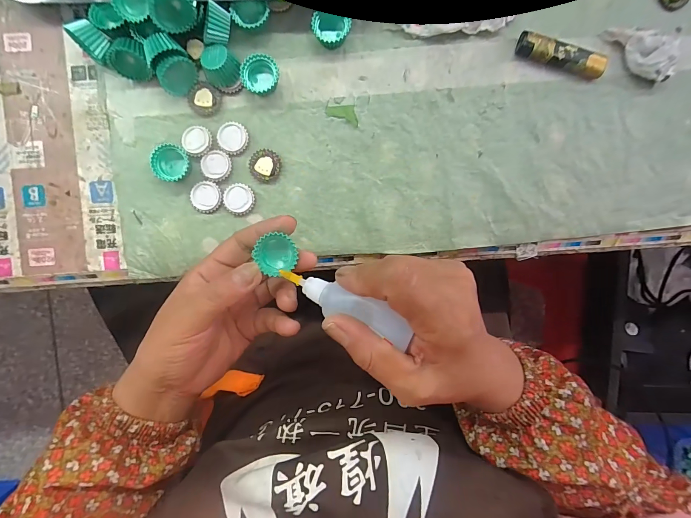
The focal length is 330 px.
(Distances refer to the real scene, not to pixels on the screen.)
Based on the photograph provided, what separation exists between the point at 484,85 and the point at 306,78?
6.37 inches

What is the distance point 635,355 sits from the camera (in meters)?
0.516

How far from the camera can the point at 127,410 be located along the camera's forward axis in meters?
0.240

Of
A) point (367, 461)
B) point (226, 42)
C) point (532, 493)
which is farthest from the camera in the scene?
point (226, 42)

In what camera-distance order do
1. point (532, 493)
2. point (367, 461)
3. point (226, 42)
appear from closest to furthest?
point (532, 493)
point (367, 461)
point (226, 42)

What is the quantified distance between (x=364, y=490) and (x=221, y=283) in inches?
6.70

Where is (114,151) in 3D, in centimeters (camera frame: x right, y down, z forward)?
(-20.7, -9.7, 29.2)

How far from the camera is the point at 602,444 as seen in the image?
0.244 meters

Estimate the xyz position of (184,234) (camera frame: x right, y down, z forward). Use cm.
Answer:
(-14.6, -2.3, 29.5)

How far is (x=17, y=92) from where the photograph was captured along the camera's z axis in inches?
11.35

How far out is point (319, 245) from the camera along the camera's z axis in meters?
0.300

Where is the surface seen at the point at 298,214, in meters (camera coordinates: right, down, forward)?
(-0.043, -0.040, 0.298)

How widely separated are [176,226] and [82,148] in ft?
0.353

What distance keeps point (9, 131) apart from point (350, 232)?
31.6 centimetres

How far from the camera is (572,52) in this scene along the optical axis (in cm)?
28.7

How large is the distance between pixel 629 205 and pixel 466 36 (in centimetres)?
21.8

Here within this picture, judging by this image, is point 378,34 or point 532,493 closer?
point 532,493

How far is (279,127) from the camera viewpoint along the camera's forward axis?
29.5cm

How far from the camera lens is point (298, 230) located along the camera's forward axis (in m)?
0.298

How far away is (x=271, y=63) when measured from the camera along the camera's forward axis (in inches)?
10.95

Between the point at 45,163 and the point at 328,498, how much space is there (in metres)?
0.365

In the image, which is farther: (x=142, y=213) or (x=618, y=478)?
(x=142, y=213)
